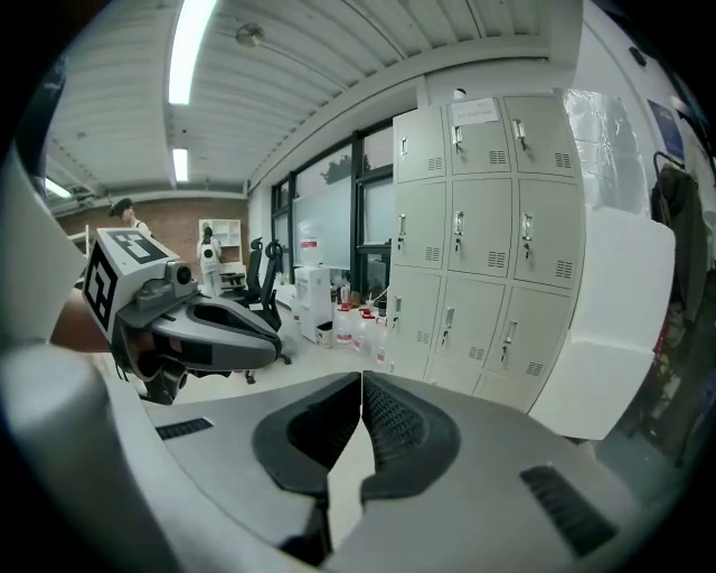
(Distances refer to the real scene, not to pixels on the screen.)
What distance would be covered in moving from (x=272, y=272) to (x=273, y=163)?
9.278ft

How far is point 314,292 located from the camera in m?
1.878

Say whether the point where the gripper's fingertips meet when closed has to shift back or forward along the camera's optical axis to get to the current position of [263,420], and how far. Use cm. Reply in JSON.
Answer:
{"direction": "back", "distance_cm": 6.2}

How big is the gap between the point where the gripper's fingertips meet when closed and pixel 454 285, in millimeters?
827

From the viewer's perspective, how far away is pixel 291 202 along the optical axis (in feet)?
10.197

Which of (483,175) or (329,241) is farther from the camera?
(329,241)

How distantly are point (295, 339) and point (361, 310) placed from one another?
1.032 meters

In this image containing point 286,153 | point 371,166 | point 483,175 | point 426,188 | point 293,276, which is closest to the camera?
point 483,175

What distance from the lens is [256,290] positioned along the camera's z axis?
2.091m

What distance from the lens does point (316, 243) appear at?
182.9 centimetres

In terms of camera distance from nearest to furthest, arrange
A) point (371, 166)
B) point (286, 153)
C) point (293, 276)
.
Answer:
point (371, 166) → point (286, 153) → point (293, 276)

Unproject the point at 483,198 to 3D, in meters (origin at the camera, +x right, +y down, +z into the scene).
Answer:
(0.563, -0.408, 0.615)

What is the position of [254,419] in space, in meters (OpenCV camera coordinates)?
(-0.036, 0.045, 0.044)

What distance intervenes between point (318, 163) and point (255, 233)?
250.0 centimetres

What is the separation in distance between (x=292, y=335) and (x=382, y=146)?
275.2cm

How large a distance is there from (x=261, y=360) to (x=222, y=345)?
0.035 m

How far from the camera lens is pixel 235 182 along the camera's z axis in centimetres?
362.1

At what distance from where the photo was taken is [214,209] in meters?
3.418

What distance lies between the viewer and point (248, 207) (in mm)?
4069

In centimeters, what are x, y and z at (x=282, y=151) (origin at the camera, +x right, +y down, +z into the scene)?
(-140.9, -249.9, 244.1)

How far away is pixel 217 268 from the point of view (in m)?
3.090

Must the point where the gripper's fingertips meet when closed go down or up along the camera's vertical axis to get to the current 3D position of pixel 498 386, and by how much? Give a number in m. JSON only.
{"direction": "down", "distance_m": 0.470}

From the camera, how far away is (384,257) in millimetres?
2046

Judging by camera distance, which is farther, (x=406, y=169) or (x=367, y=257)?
(x=367, y=257)

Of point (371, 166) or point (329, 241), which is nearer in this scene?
point (371, 166)

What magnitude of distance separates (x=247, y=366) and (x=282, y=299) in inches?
130.76

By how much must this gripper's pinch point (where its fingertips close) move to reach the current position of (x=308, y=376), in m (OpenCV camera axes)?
(-0.468, 0.762, 1.321)
